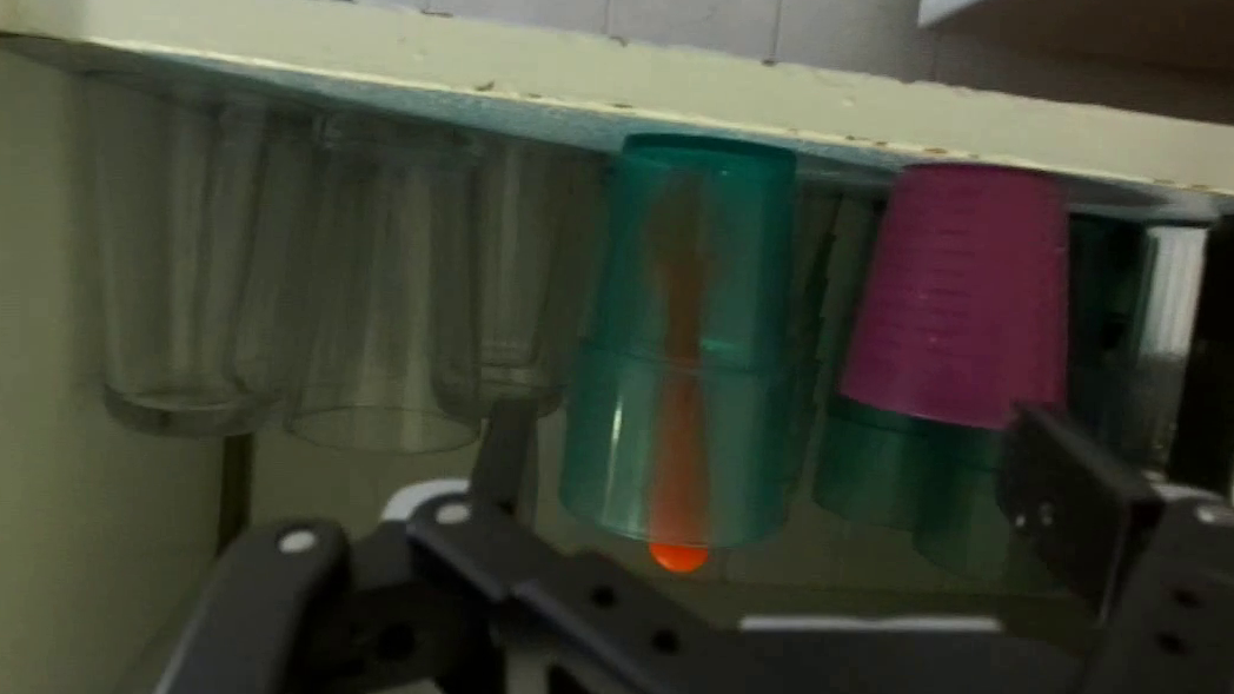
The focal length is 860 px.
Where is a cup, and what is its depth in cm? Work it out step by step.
Location: (387, 389)
Opposite edges: (311, 278), (474, 296)
Span in the image = √((474 - 311)² + (296 - 278)²) = 164 px
Real span ≈ 7.6 cm
Depth = focal length · real span / span in the image = 860 · 7.6 / 164 = 39.9 cm
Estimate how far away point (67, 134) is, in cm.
29.4
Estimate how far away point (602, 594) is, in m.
0.09
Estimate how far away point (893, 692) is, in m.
0.09
